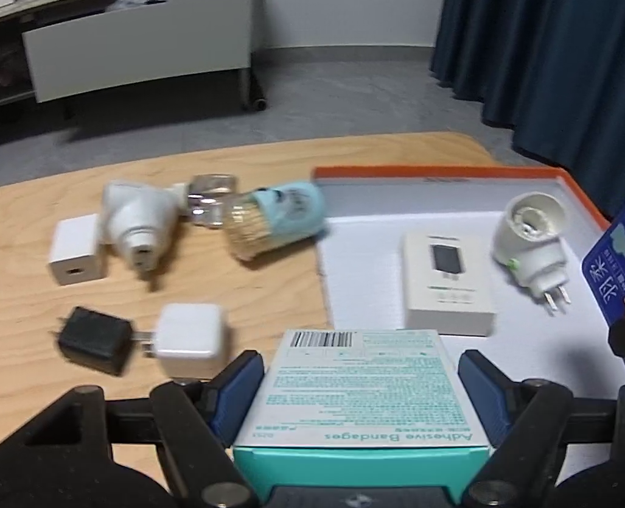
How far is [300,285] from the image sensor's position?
0.326 metres

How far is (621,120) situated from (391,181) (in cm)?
88.7

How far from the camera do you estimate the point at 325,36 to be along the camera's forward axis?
5.256ft

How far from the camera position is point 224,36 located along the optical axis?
3.504 ft

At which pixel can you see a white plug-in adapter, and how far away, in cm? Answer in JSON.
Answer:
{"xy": [531, 245], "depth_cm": 29.4}

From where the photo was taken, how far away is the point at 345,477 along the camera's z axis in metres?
0.095

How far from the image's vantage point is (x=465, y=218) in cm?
38.2

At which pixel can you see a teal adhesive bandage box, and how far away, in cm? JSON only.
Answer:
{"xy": [358, 388], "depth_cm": 12.0}

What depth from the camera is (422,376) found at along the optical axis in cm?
12.2

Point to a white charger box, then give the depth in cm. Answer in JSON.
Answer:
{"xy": [449, 282], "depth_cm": 29.0}

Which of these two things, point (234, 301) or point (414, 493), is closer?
point (414, 493)

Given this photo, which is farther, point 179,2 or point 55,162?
point 55,162

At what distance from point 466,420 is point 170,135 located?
1.285 meters

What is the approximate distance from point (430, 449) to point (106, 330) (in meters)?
0.233

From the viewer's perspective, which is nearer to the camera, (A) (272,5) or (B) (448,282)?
(B) (448,282)

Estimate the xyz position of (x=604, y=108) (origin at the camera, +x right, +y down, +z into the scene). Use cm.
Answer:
(73.3, -38.0, 94.6)

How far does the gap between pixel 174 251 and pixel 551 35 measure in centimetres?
115.4

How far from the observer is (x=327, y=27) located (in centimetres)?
157.7

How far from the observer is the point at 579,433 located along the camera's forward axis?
82 millimetres

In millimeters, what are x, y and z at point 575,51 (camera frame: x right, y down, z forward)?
(679, -544, 970)
